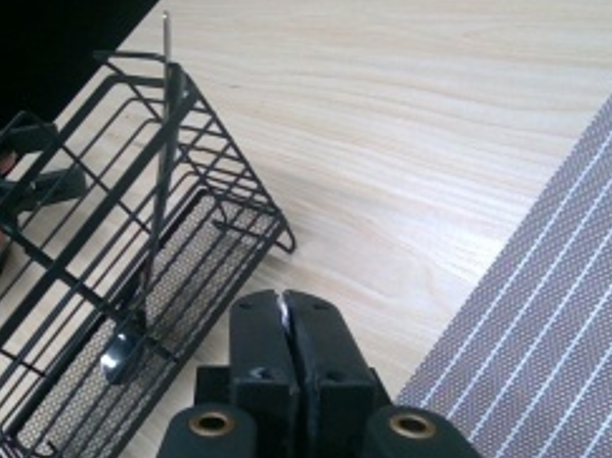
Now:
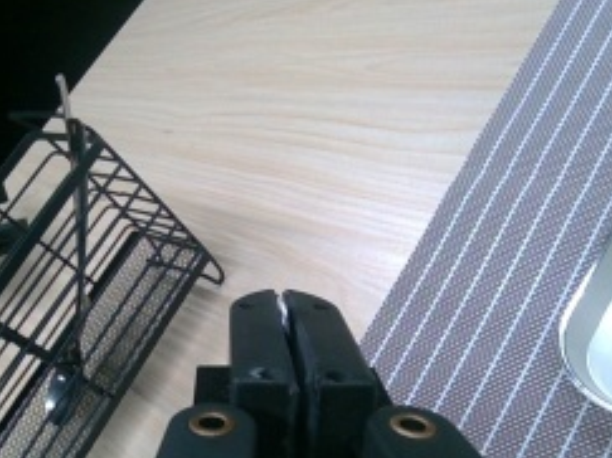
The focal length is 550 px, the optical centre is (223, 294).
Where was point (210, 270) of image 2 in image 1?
[284, 239]
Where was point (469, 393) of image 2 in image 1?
[571, 393]
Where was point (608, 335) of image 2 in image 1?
out of view
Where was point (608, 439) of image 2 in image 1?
out of view
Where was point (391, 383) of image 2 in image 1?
[482, 374]
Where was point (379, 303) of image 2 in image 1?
[470, 288]
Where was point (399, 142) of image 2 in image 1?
[498, 118]
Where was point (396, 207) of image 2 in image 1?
[493, 188]
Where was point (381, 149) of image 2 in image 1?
[478, 124]
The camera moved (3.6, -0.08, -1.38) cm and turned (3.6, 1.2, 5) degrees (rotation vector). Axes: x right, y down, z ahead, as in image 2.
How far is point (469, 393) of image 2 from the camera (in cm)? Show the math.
Same point in image 1: (571, 393)
Lens distortion: small
Corrected for the turn = (571, 393) rotated by (-3.6, -1.2, -5) degrees = (568, 397)
Shift in x = 568 - 469 = 99 px
Pixels from centre = 568 - 223 = 345 px
Depth = (focal length * move right - pixels from centre * move ahead) / shift = (550 * 3.6 - 345 * (-1.38)) / 99 = (1980 - (-476.1)) / 99 = 2456.1 / 99 = 24.8 cm
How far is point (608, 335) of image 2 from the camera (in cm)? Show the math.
Same point in image 1: out of view, so can't triangulate
Depth: about 22.2 cm
